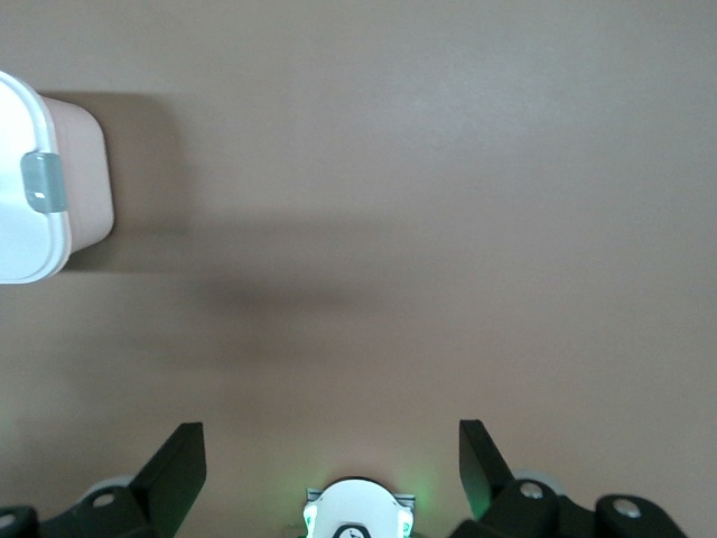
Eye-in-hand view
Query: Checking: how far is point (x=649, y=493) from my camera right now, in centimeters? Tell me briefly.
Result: Around 69.3 centimeters.
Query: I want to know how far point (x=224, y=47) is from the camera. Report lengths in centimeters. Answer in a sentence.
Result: The camera is 57.3 centimeters from point (x=224, y=47).
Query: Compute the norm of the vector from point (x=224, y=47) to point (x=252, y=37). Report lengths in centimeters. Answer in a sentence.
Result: It's about 4.1 centimeters.
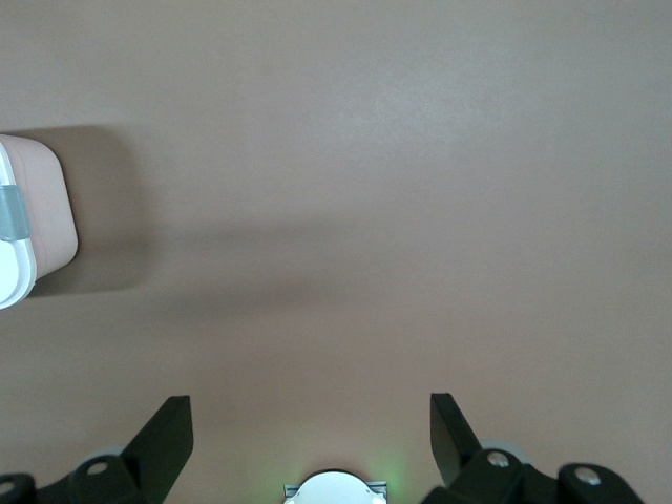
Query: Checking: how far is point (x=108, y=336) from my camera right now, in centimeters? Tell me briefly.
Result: Around 67.5 centimeters.
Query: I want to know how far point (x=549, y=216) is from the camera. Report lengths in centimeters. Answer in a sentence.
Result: The camera is 61.5 centimeters from point (x=549, y=216).
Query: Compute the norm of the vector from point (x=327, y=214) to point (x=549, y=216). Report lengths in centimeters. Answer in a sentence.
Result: It's about 33.9 centimeters.
